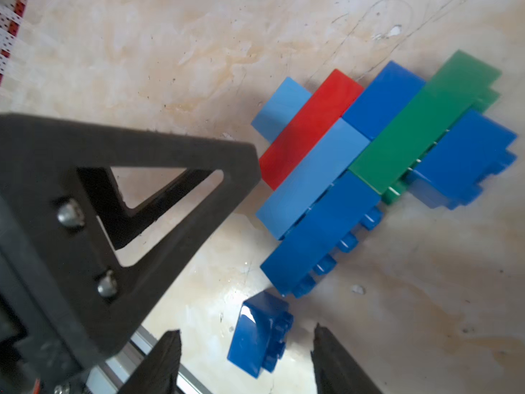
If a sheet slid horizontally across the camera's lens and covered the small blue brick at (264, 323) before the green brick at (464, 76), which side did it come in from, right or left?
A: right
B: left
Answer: B
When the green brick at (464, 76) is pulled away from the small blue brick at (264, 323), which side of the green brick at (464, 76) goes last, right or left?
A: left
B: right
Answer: A
